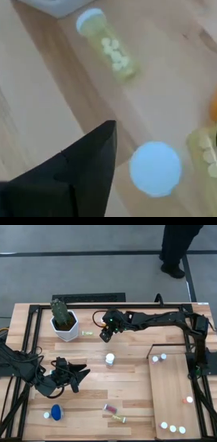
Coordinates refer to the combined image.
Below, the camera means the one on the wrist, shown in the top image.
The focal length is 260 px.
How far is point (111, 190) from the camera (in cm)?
18.7
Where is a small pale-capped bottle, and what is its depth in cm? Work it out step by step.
Pixel: (156, 169)
Edges: (134, 152), (177, 185)
Apparent size = sqrt((177 - 134)**2 + (185 - 152)**2) = 54 px
Actual size ~ 2.7 cm
Distance from the camera = focal length * actual size / apparent size = 260 * 2.7 / 54 = 13.0 cm
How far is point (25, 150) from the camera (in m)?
0.20
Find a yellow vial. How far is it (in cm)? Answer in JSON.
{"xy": [208, 156], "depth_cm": 18.5}
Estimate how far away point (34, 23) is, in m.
0.25
